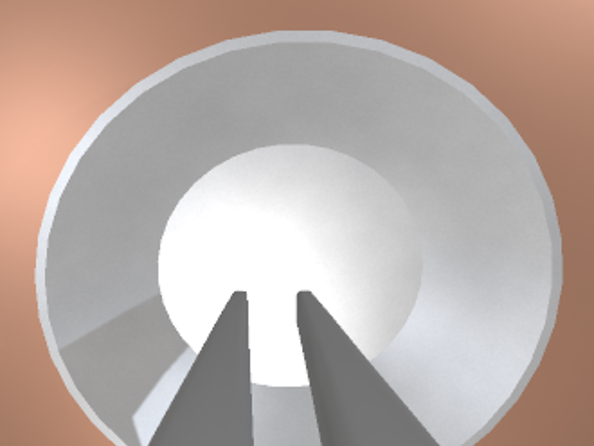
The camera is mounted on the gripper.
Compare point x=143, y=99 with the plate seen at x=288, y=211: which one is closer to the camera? Point x=143, y=99 is closest.
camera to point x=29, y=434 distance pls It's 20.9 centimeters away.
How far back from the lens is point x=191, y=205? Point x=191, y=205 sits about 18.0 centimeters away.
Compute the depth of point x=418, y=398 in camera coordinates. Depth: 20.1 centimeters.
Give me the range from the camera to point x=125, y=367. Around 18.6 centimeters.
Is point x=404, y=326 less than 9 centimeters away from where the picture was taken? no
